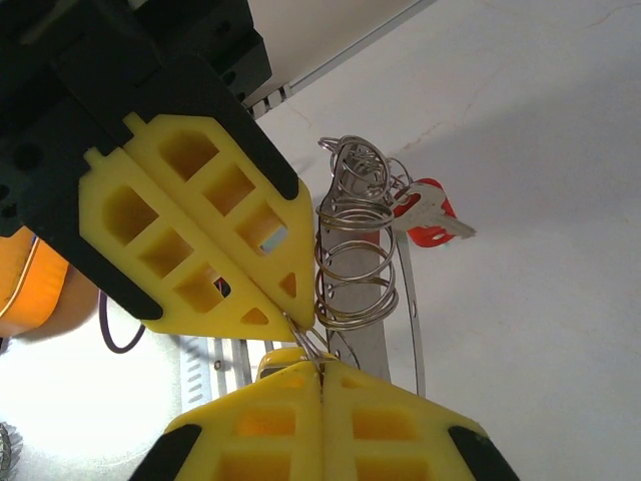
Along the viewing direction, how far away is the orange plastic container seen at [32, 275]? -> 22.3 inches
